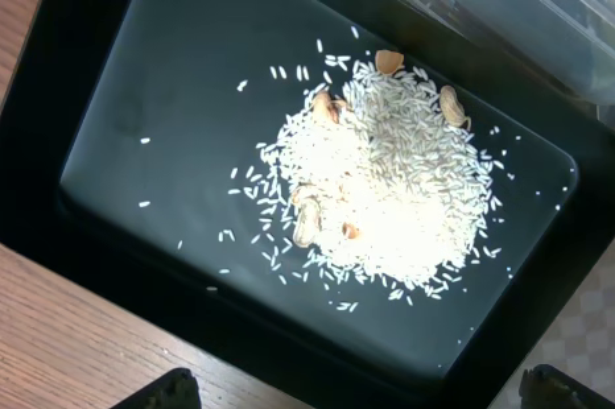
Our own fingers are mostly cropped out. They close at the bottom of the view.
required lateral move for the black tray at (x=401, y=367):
Right.
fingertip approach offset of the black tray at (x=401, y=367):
12.5 centimeters.
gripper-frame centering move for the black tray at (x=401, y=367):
Right: 2.7 centimeters and down: 10.9 centimeters.
